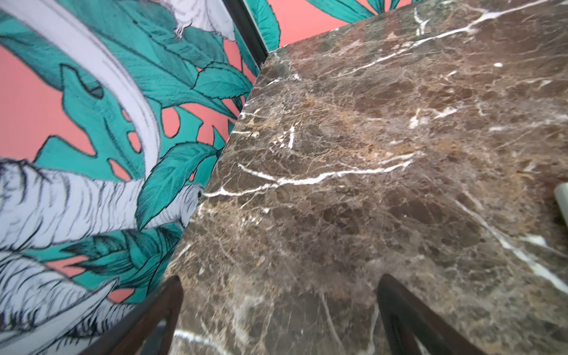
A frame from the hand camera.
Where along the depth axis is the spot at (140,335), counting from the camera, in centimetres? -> Maybe 7 centimetres.
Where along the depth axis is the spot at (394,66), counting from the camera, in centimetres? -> Maybe 27 centimetres.
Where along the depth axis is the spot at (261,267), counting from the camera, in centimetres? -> Maybe 22 centimetres.
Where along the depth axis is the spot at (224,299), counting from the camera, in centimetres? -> Maybe 22 centimetres.
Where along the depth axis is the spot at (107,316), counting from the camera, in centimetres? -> Maybe 27 centimetres.
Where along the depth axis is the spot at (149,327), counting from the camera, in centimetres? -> Maybe 7 centimetres.
